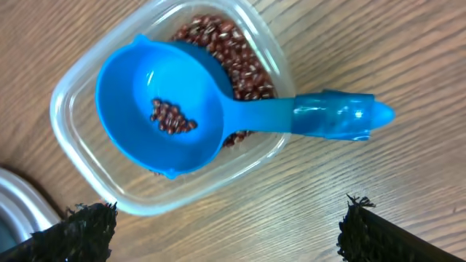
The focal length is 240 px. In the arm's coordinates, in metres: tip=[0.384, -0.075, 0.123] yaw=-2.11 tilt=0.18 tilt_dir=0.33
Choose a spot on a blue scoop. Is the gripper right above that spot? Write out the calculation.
Blue scoop: at (169, 71)
Where the gripper would land: (244, 157)
Gap right in the image ~ -0.060 m
Gap up in the image ~ 0.049 m
Image right, in the arm's axes = (cos(yaw), sin(yaw)) = (cos(-2.11), sin(-2.11)) = (-0.513, -0.858)
Image up, in the arm's axes = (-sin(yaw), cos(yaw)) = (0.858, -0.513)
Move = gap right * image right + gap up * image up = -0.060 * (-0.513, -0.858) + 0.049 * (0.858, -0.513) = (0.073, 0.026) m
New position = tip + move = (0.384, -0.075) + (0.073, 0.026) = (0.457, -0.049) m
Distance to move = sqrt(0.073**2 + 0.026**2) = 0.077 m
Lined up (within 0.02 m)? 0.077 >= 0.02, so no
